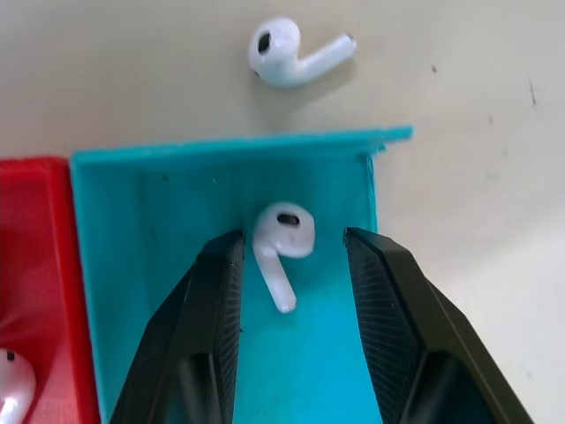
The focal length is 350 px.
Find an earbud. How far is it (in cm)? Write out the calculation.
Location: (283, 233)
Endpoints: (269, 290), (293, 204)
Span in the image = sqrt((293 - 269)^2 + (290 - 204)^2) = 89 px
True span ≈ 2.6 cm
Depth = focal length * true span / span in the image = 350 * 2.6 / 89 = 10.2 cm
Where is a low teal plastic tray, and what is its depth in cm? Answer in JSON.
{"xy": [150, 205], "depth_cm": 10.3}
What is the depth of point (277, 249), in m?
0.100
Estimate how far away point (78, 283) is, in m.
0.084
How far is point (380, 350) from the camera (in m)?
0.073
